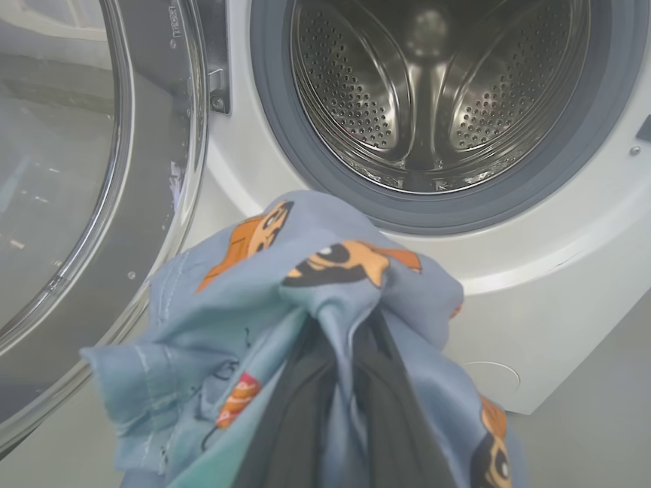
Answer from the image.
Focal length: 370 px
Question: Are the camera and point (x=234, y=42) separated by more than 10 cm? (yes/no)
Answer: yes

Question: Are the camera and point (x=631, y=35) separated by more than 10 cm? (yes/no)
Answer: yes

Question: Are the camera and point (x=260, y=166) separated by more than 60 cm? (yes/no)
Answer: no

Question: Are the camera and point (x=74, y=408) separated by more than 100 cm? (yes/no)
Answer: no

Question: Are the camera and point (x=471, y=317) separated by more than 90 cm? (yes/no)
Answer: no

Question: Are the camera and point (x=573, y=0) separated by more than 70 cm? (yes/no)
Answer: no

